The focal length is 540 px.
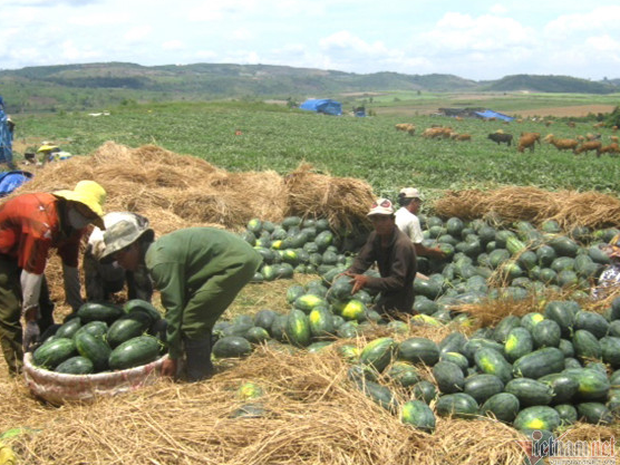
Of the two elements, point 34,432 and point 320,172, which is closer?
point 34,432

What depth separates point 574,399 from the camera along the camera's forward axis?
208 inches

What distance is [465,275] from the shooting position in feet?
30.0

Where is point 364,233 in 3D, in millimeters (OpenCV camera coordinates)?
(1125, 23, 11330)

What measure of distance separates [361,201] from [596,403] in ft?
21.4

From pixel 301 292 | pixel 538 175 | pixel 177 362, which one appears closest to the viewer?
pixel 177 362

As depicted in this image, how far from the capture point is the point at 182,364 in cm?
557

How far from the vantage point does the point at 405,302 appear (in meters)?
7.40

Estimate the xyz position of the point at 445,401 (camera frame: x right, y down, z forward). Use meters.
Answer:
(1.24, 1.55, 4.97)

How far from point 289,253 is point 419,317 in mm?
4121

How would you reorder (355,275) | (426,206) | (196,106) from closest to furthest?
(355,275), (426,206), (196,106)

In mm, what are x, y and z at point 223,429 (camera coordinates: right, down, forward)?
(-698, 1592, 4353)

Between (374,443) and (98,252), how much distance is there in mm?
3589

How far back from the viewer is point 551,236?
9.14m

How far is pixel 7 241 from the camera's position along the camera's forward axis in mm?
5626

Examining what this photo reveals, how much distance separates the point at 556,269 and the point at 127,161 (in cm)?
1092

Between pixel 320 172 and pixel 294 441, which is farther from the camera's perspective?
pixel 320 172

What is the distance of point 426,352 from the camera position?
17.7ft

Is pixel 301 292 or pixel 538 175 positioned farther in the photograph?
pixel 538 175

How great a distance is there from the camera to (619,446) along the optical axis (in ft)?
16.1

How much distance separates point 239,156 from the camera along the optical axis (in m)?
26.1

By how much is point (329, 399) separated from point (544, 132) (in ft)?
171

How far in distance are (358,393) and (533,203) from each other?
692cm
